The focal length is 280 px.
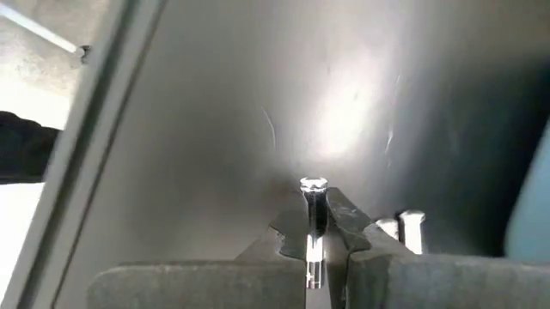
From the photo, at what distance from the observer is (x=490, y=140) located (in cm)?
15.4

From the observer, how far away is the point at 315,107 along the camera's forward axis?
0.14 meters

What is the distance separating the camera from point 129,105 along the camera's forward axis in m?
0.13

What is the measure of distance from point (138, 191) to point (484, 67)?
0.634 feet

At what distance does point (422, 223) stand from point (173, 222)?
0.13 metres

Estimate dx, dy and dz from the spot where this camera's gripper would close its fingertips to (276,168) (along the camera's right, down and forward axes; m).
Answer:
(-0.011, -0.012, 0.033)

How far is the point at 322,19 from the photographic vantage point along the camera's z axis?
0.14 m

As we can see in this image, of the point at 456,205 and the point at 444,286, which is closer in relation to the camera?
the point at 444,286

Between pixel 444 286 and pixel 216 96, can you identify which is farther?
pixel 216 96

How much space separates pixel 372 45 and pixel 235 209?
4.28 inches

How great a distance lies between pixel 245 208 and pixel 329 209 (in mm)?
65

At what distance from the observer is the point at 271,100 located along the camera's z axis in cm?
14.0

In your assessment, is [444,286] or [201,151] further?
[201,151]

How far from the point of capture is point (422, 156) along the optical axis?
15.2 centimetres

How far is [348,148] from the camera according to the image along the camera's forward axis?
146 mm

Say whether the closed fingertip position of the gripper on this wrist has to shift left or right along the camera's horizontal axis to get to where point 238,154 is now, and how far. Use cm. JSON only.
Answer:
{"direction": "left", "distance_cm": 3.0}

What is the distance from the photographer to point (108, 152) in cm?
13.0

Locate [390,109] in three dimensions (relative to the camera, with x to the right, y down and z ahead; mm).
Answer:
(60, -25, 147)

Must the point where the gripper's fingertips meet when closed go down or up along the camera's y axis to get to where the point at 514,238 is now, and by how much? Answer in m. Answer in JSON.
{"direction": "down", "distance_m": 0.028}

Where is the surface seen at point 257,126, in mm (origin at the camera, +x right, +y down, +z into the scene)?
(-10, -15, 140)

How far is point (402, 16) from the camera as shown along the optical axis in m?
0.14

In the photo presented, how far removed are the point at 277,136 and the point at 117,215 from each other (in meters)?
0.09

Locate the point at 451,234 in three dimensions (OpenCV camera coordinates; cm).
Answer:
(9.9, 4.5, 15.7)

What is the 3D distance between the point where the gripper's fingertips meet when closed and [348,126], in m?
0.06

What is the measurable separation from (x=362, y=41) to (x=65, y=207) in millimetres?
165
